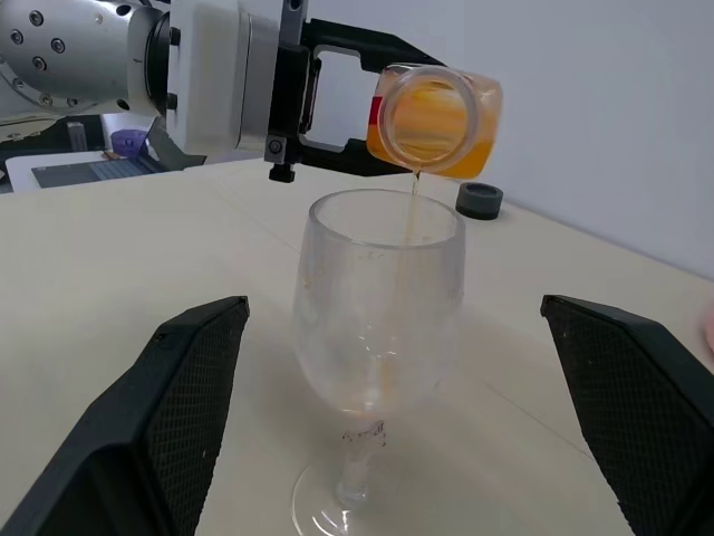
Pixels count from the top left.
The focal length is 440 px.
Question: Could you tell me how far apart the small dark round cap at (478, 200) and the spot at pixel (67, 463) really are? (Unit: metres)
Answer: About 0.613 metres apart.

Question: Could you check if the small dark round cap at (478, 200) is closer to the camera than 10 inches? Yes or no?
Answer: No

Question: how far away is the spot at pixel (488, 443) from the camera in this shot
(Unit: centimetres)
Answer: Somewhere near 28.8 centimetres.

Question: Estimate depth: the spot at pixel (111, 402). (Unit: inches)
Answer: Roughly 2.4 inches.

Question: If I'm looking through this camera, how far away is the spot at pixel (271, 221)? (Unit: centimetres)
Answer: About 56.6 centimetres.

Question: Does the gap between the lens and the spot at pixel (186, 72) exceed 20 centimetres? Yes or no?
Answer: No

